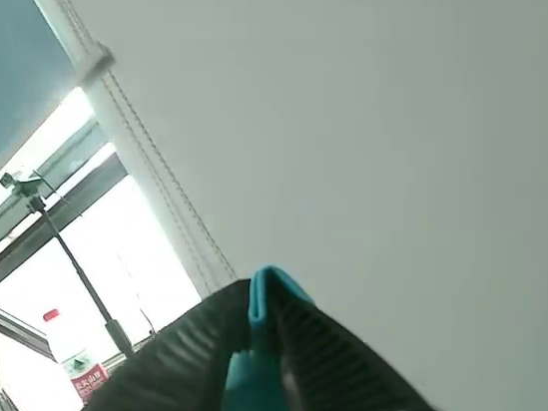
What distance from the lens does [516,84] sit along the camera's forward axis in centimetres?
49.7

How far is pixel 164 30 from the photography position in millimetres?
630

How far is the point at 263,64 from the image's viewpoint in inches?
23.33

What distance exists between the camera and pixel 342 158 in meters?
0.580

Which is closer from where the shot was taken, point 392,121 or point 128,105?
point 392,121

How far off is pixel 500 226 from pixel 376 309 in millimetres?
184

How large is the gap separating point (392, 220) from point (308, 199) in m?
0.114

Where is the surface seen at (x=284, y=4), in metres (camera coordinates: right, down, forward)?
(0.014, -0.251, 0.569)

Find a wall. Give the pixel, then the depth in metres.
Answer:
(413, 125), 0.542 metres

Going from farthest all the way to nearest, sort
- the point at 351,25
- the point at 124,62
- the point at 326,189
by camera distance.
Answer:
the point at 124,62
the point at 326,189
the point at 351,25

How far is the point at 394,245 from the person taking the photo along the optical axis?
0.572 meters

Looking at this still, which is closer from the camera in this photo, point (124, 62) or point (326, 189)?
point (326, 189)

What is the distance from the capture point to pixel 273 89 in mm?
594

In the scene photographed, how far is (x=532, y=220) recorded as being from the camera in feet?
1.662

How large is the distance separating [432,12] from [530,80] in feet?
0.431

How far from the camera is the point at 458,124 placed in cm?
52.4

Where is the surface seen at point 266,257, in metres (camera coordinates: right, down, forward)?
(-0.011, 0.075, 0.642)

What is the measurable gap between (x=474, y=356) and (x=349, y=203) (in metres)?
0.243
